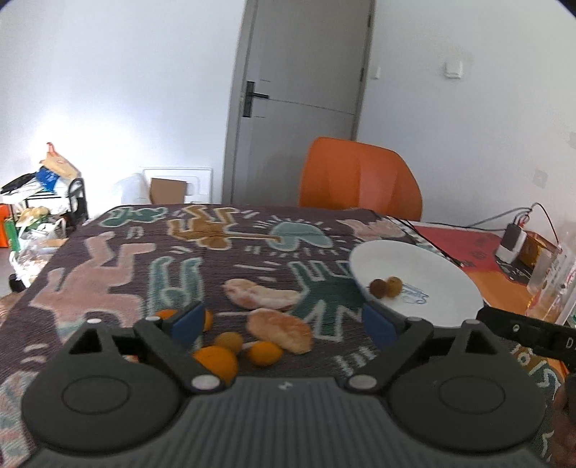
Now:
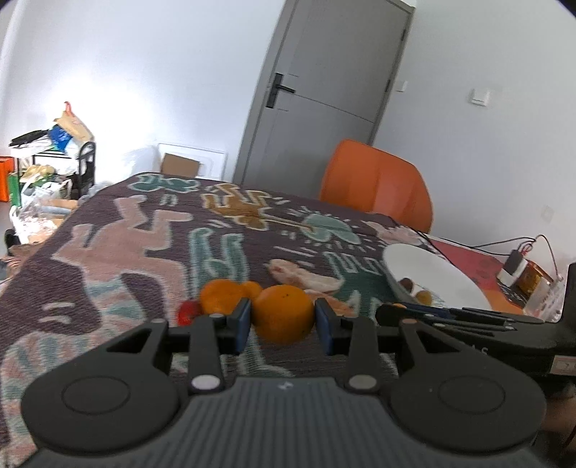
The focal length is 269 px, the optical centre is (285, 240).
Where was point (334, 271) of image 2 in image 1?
[299, 282]
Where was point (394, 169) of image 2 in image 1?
[374, 159]
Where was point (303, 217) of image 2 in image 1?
[271, 228]
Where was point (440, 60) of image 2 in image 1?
[409, 40]
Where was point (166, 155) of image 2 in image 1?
[153, 180]
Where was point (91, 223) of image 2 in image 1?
[63, 266]
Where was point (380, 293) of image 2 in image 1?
[348, 299]
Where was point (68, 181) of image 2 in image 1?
[62, 220]
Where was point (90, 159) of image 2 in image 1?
[80, 195]
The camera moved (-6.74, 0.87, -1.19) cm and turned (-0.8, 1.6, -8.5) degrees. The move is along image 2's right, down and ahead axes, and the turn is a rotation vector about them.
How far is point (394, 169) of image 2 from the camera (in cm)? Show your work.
Match in image 1: (374, 159)
Lens distortion: too large to triangulate
Depth by eye ≈ 90.5 cm
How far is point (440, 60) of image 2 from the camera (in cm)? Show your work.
Match in image 1: (409, 40)
Lens distortion: too large to triangulate
Depth by eye ≈ 109.2 cm
